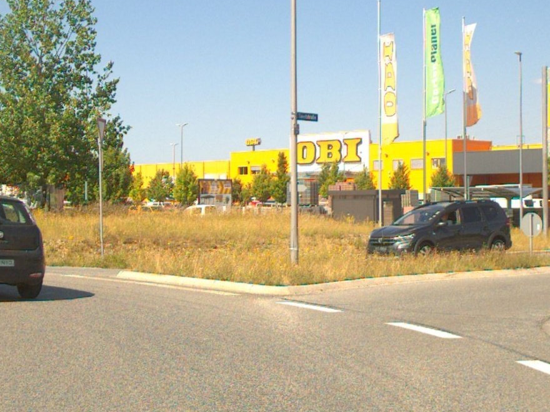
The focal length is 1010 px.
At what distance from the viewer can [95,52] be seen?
4119 cm

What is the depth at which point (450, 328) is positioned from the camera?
11528mm

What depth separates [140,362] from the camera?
8.86m

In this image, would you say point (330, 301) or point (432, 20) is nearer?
point (330, 301)

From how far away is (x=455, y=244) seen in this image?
1059 inches

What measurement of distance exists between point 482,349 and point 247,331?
2.57m

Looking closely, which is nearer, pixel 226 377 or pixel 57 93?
pixel 226 377

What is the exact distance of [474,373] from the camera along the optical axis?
8574mm

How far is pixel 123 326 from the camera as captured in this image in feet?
36.8

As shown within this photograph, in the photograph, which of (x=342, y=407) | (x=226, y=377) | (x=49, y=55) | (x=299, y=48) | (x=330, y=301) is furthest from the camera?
(x=49, y=55)

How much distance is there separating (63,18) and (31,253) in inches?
1139

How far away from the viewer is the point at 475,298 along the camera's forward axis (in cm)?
1661

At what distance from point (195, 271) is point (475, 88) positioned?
2914cm

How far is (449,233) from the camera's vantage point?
87.4ft

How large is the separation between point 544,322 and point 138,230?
1961cm

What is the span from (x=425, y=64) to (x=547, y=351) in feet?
115

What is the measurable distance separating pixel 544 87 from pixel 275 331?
3555 cm

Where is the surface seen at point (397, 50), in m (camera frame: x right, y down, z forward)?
(5.00, -6.03, 41.04)

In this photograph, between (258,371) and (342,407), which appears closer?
(342,407)

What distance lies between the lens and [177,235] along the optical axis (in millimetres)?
31038

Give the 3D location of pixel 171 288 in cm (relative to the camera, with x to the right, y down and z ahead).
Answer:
(-171, 130, 1674)

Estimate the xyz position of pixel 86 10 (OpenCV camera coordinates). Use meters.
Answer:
(-8.03, -7.92, 42.53)

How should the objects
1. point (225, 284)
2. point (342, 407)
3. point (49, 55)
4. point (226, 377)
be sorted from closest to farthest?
1. point (342, 407)
2. point (226, 377)
3. point (225, 284)
4. point (49, 55)
